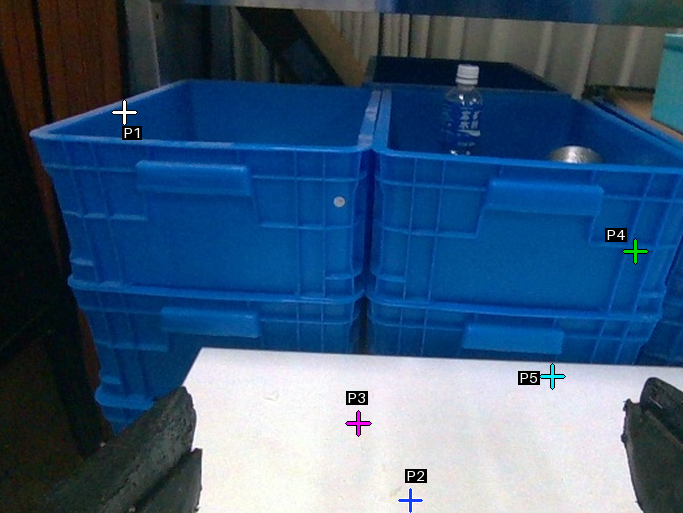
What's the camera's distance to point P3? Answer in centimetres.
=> 45.8 cm
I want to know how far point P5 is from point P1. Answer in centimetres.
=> 56.2 cm
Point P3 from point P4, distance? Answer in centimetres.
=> 31.6 cm
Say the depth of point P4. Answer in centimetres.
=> 50.0 cm
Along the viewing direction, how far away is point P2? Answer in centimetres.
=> 38.4 cm
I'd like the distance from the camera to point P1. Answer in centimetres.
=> 63.6 cm
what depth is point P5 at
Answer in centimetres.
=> 51.6 cm
